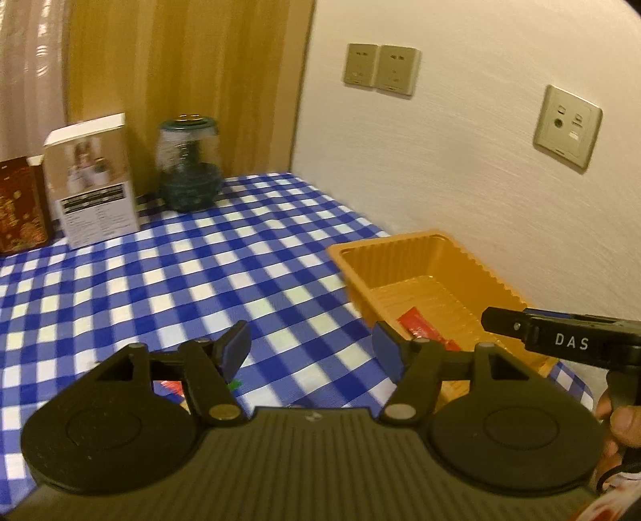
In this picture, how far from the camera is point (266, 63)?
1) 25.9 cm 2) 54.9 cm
2
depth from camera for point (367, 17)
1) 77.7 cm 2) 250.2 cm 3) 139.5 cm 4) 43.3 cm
4
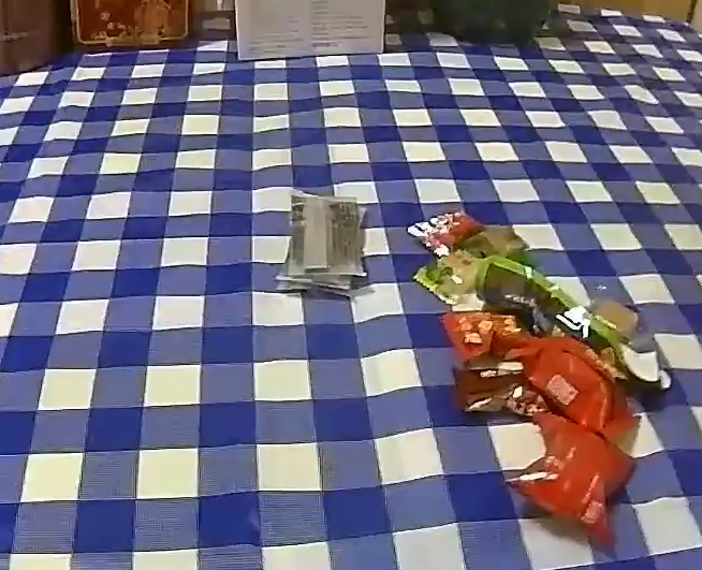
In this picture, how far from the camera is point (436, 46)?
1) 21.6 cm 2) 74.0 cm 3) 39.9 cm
2
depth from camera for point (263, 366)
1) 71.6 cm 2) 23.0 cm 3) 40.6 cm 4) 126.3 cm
3
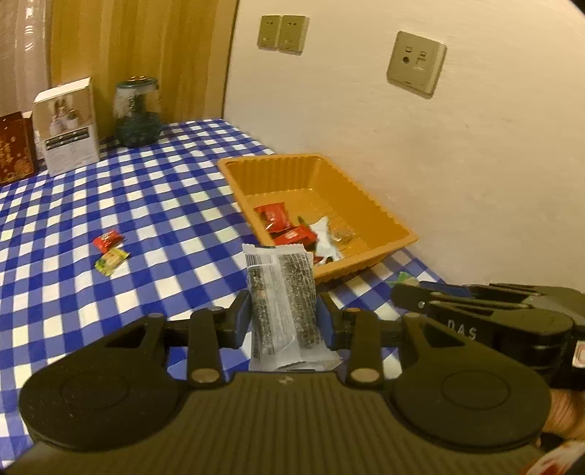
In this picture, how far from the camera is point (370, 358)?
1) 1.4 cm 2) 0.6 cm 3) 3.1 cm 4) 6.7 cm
4
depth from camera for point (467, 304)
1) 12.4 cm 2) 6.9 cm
1
